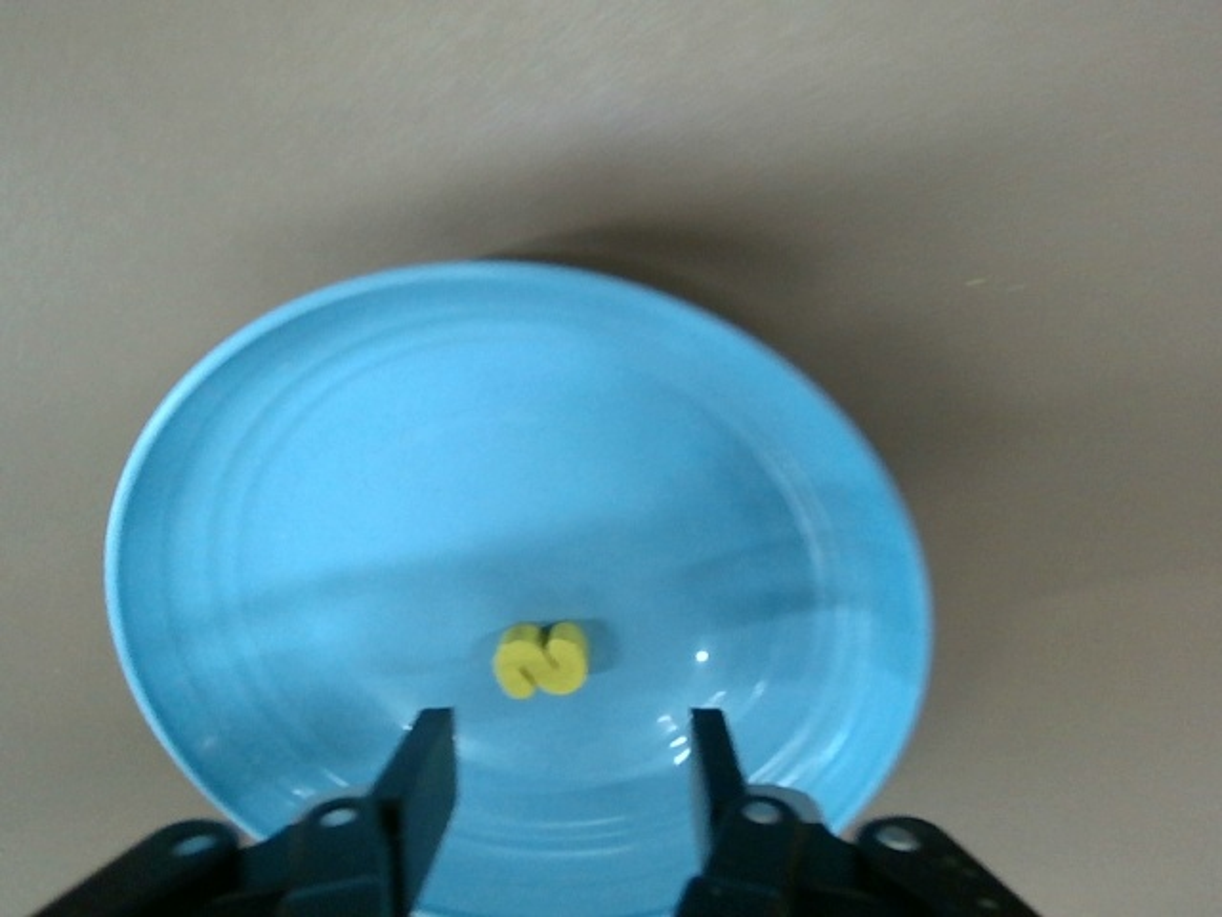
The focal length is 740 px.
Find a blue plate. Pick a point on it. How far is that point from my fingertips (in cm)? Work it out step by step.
Where the fingertips would meet: at (570, 746), depth ≈ 16.4 cm
Blue plate: at (516, 480), depth ≈ 17.9 cm
Forward = object depth - fingertip depth = 17.9 - 16.4 = 1.5 cm
Right of the fingertips ≈ -1.4 cm
Down from the fingertips ≈ -5.9 cm
Total distance = √(forward² + right² + down²) = √(1.5² + (-1.4)² + (-5.9)²) = 6.2 cm
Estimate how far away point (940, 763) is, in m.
0.221
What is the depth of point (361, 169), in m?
0.158
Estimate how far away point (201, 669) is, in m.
0.191
